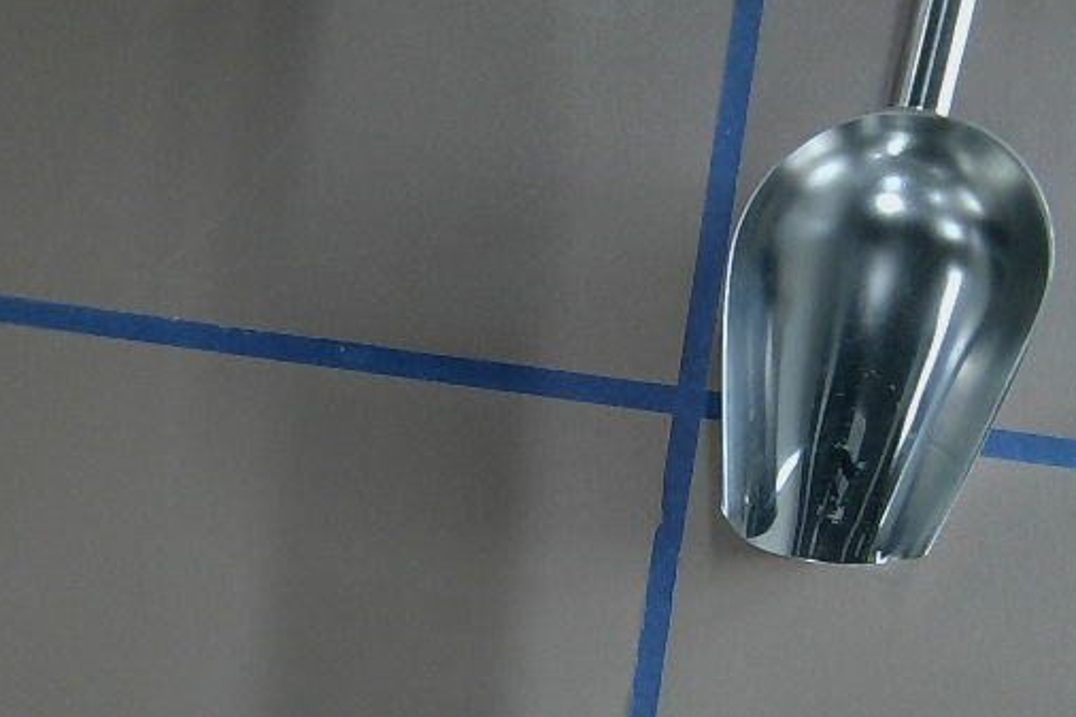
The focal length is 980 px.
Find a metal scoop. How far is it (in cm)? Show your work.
Location: (883, 332)
Endpoints: (787, 557), (973, 20)
Apparent span = sqrt((973 - 787)^2 + (557 - 20)^2) = 568 px
Physical span: about 19.3 cm
Depth = focal length * physical span / apparent span = 980 * 19.3 / 568 = 33.3 cm
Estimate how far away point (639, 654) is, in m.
0.352
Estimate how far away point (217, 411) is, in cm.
35.8
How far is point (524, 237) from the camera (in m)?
0.348
